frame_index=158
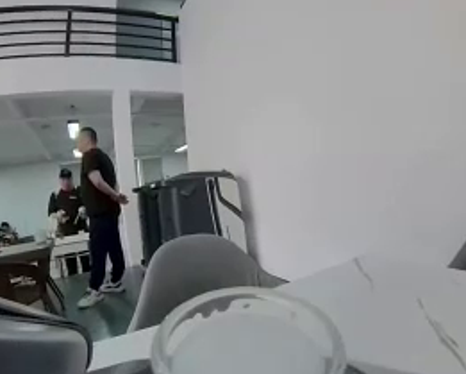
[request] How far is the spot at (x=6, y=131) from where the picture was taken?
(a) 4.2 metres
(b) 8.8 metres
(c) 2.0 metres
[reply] a
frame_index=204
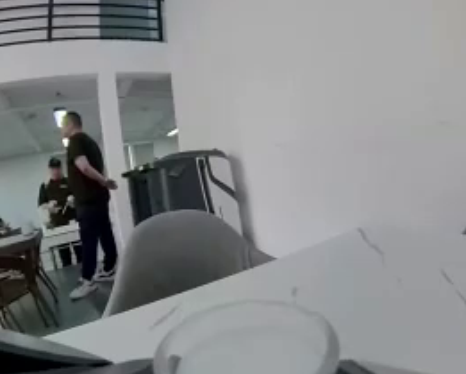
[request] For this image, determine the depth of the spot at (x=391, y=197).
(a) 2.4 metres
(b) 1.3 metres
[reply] b
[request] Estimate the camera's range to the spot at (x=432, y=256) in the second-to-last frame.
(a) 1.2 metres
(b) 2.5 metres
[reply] a
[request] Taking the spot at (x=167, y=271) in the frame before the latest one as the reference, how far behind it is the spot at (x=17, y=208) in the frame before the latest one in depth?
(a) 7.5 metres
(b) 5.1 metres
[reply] b
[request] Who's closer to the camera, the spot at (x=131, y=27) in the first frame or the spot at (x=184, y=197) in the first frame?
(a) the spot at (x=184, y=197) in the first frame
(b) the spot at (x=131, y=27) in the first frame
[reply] a
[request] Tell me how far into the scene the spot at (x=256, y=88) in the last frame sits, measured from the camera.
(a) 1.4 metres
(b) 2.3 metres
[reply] b
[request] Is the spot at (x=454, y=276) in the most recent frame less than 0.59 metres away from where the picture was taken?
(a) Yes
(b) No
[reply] a
